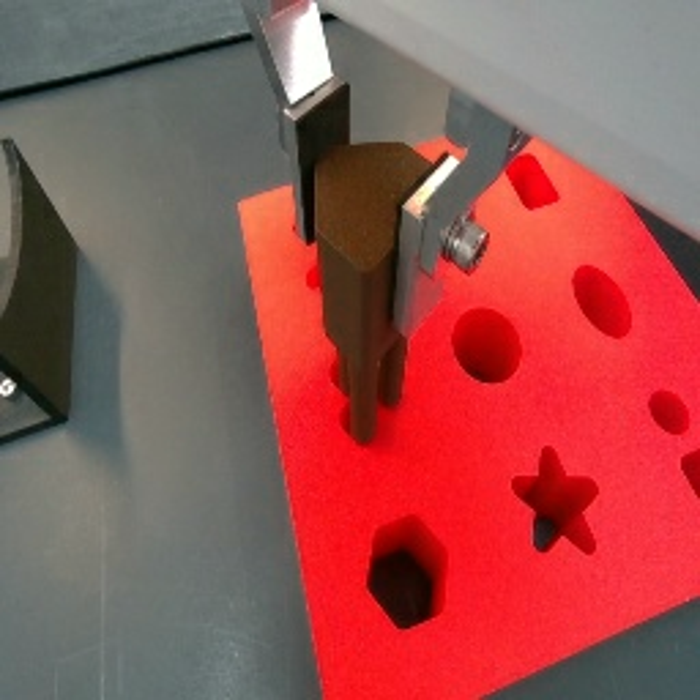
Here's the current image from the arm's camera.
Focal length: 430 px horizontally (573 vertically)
Find the distance between the surface at x=214, y=463 and the surface at x=591, y=537.
Approx. 19.7cm.
Compute the depth of the surface at x=272, y=474 in camera coordinates.
Approx. 25.0cm.
Estimate the true distance between the surface at x=663, y=616 and the surface at x=272, y=474.
Approx. 20.9cm.
Between the surface at x=591, y=537 and the surface at x=17, y=288, how much farther out is the latter?
Approx. 6.3cm.
From the camera, how far is the surface at x=135, y=173?
Approx. 36.1cm.
what depth is the surface at x=214, y=463 at
Approx. 25.4cm.
Estimate depth: the surface at x=266, y=602.
Approx. 22.2cm.
